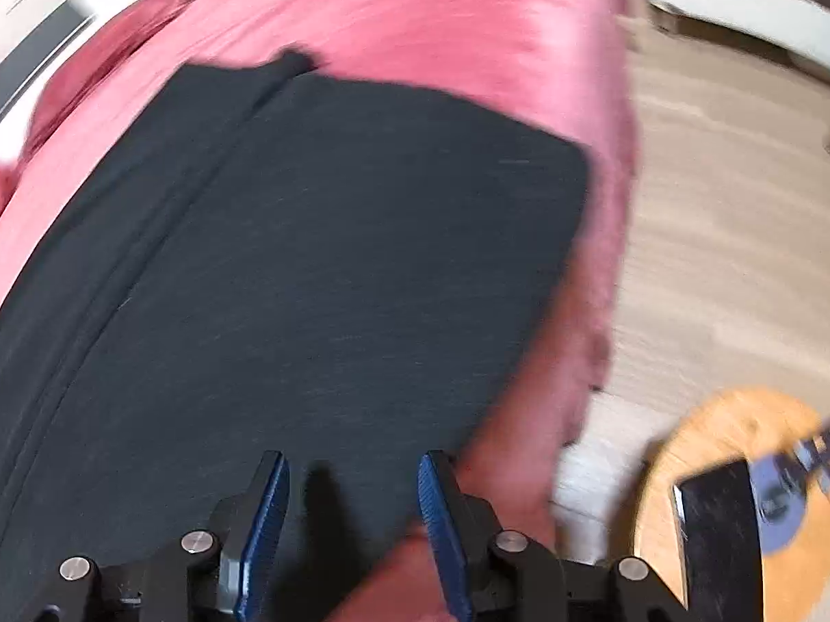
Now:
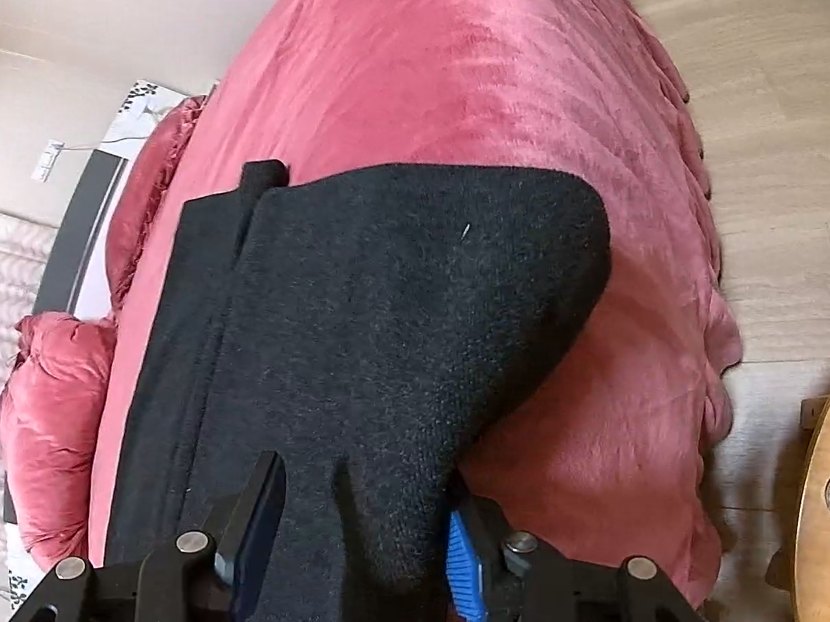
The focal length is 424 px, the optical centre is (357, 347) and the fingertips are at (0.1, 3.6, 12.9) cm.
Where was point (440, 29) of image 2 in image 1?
[508, 28]
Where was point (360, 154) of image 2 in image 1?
[426, 75]
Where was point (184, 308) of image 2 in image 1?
[146, 154]
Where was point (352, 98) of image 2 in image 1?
[418, 38]
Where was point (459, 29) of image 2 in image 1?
[521, 36]
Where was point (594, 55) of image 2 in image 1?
[601, 105]
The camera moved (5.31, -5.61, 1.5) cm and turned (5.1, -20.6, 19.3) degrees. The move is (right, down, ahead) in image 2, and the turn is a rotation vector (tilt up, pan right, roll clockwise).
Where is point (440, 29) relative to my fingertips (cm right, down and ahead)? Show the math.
In image 1: (508, 28)
Lens distortion: large, but it has little effect on this depth
Corrected for the turn = (508, 28) rotated by (-5.1, 20.6, -19.3) degrees = (560, -21)
Shift in x = 560 - 440 = 120 px
Pixels from centre = 560 - 357 = 203 px
Depth = (focal length × move right - pixels from centre × move ahead) / shift = (424 × 5.31 - 203 × 1.5) / 120 = (2251.44 - 304.5) / 120 = 1946.94 / 120 = 16.2 cm
Right of the camera ≈ 4.1 cm
Down from the camera ≈ -15.7 cm
Offset = (right, down, depth) - fingertips = (4.1, -15.7, 16.2) - (0.1, 3.6, 12.9) = (4.0, -19.3, 3.3) cm
If I closed now, would that point be between the fingertips? no
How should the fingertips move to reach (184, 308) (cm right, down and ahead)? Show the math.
In image 1: (146, 154)
Lens distortion: too large to triangulate
Depth ≈ 33.3 cm
Right of the camera ≈ -14.5 cm
Down from the camera ≈ -3.2 cm
Offset = (right, down, depth) - fingertips = (-14.5, -3.2, 33.3) - (0.1, 3.6, 12.9) = (-14.6, -6.8, 20.4) cm
If I closed now, would that point be between the fingertips? no
